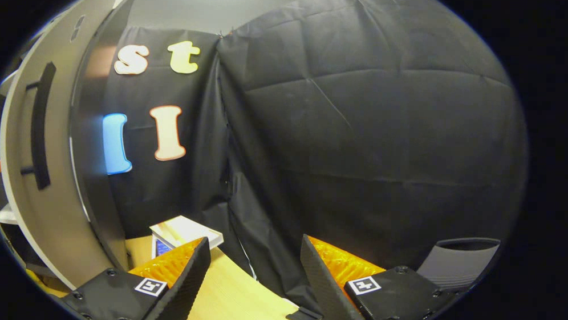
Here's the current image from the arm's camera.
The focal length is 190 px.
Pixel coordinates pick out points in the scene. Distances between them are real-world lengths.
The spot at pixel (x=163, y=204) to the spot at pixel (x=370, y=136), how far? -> 927 mm
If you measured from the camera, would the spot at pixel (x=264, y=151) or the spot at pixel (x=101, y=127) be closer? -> the spot at pixel (x=101, y=127)
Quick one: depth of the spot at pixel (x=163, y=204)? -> 718 mm
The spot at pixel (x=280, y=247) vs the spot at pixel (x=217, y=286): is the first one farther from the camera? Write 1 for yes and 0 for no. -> 1
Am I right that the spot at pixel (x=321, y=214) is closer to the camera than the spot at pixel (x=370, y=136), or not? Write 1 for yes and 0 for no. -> 0
